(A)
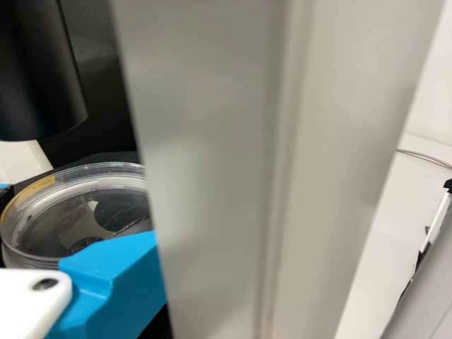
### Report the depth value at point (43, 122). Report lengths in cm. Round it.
It's 12 cm away.

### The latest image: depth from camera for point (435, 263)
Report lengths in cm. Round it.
About 9 cm from the camera.

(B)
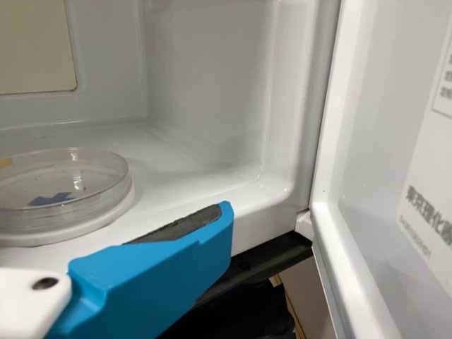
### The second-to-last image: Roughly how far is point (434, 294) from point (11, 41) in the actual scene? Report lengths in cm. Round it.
Estimated: 15 cm.

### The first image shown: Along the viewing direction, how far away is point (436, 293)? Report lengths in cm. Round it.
Close to 9 cm.

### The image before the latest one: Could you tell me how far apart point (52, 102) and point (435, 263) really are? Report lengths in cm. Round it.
That's roughly 13 cm.

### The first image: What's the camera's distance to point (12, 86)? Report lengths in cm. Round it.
Around 11 cm.

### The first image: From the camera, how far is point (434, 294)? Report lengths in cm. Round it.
Maybe 9 cm.

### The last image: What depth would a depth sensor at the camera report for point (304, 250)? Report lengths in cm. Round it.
21 cm.

